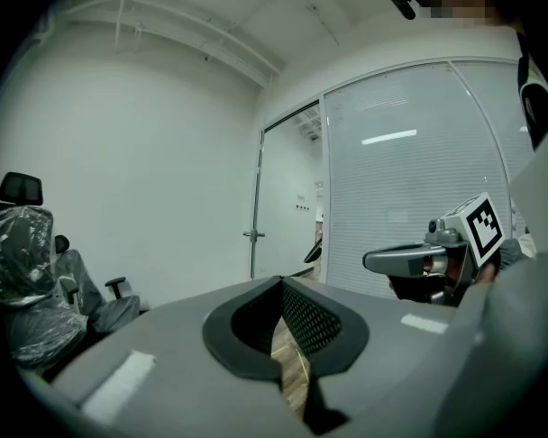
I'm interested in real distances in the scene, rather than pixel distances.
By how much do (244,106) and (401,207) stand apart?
2251 millimetres

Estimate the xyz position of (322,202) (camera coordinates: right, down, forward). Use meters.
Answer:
(0.372, -0.128, 1.006)

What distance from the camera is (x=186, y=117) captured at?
1.150 m

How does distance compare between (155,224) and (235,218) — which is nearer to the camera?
(155,224)

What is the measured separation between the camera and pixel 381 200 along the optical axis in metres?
0.673

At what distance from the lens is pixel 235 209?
5.382 feet

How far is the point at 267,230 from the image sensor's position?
1.669 metres

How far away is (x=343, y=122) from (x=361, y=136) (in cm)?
20.9

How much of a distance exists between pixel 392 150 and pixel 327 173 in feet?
1.537

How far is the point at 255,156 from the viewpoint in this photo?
1.589 meters

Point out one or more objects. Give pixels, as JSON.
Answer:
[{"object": "door", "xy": [284, 203]}]

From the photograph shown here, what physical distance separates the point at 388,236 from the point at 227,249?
1550mm

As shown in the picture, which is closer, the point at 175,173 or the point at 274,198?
the point at 175,173

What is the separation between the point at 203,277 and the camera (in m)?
1.360

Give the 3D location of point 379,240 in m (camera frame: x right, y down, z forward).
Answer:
(0.620, 0.131, 0.679)

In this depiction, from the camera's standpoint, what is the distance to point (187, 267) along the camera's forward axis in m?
1.251

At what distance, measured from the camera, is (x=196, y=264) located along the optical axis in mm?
1317
